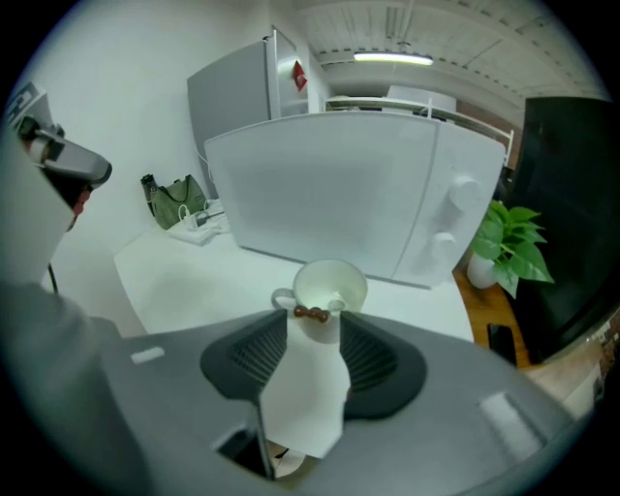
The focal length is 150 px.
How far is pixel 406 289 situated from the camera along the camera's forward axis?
23.7 centimetres

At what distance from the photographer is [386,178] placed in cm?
15.4

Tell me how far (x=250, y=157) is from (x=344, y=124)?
144mm

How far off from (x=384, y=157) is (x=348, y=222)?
0.098 metres

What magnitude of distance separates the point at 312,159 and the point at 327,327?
20.3cm

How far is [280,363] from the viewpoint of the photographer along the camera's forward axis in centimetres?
15.8

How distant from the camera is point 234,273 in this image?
0.956 feet

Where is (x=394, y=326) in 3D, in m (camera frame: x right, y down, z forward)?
(0.050, 0.051, 0.074)

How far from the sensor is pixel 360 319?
9.2 cm

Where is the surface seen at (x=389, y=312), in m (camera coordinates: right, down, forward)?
(0.126, 0.113, 0.207)

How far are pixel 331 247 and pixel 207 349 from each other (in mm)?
217

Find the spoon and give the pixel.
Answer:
(336,304)

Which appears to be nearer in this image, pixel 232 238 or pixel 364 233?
pixel 364 233

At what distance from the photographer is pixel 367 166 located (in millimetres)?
154

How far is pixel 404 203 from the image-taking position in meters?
0.162

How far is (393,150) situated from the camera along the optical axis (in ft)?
0.436

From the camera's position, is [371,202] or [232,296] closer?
[371,202]
